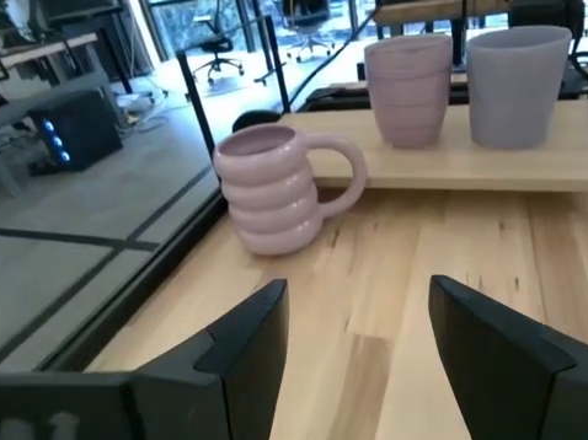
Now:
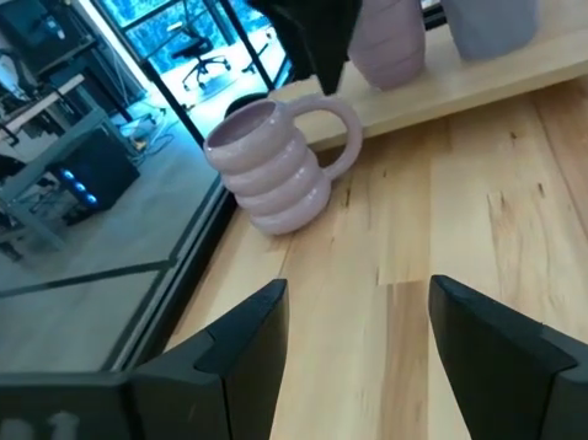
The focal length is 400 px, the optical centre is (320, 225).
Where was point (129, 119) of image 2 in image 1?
[129, 91]
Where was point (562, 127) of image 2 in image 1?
[547, 231]
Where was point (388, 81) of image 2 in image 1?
[401, 141]
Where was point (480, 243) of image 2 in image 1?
hidden
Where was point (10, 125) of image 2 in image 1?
[4, 60]
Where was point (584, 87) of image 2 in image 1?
[573, 202]
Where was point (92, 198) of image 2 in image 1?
[66, 156]
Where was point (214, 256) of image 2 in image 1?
[189, 257]
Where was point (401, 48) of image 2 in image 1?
[422, 116]
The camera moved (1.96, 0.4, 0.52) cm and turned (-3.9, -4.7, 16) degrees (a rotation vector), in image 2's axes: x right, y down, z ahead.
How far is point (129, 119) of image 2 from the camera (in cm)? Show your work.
Match in image 1: (129, 91)
Lens distortion: small
Corrected for the turn = (129, 91) rotated by (3.9, 4.7, -16) degrees = (132, 119)
Parallax in x = 132 − 129 = 3 px, too small to triangulate
Estimated depth ≈ 381.1 cm
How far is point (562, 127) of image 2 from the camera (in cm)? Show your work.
Match in image 1: (547, 231)
Lens distortion: small
Corrected for the turn = (547, 231) rotated by (3.9, 4.7, -16) degrees = (582, 132)
Parallax in x = 582 − 562 = 20 px
Pixels from centre = 582 − 320 = 262 px
Depth = (focal length × move right − pixels from centre × move ahead) ÷ parallax = (400 × 1.96 − 262 × 0.52) ÷ 20 = (784 − 136.24) ÷ 20 = 647.76 ÷ 20 = 32.4 cm
